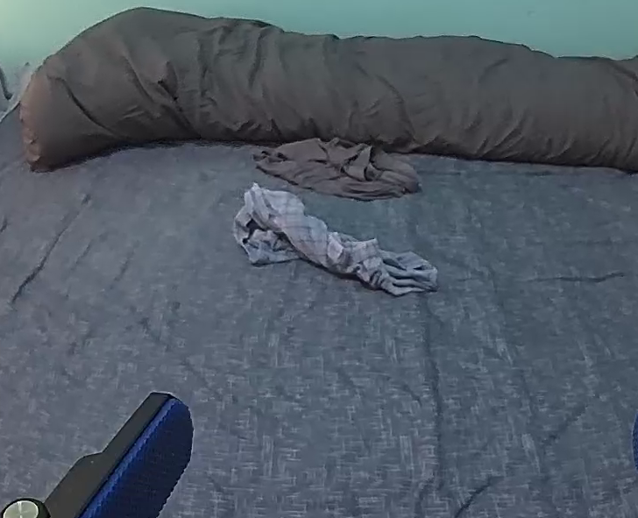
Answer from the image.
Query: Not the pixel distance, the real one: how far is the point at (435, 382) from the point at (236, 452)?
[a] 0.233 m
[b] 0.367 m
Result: a
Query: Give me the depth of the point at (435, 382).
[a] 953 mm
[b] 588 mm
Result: b
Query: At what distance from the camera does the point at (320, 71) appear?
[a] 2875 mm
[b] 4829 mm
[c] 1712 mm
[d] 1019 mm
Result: d
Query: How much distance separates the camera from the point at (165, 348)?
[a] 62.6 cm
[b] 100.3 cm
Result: a
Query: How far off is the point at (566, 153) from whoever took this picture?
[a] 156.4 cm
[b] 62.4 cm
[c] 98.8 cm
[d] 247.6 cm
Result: c
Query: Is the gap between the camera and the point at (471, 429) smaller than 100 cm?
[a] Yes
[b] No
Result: a
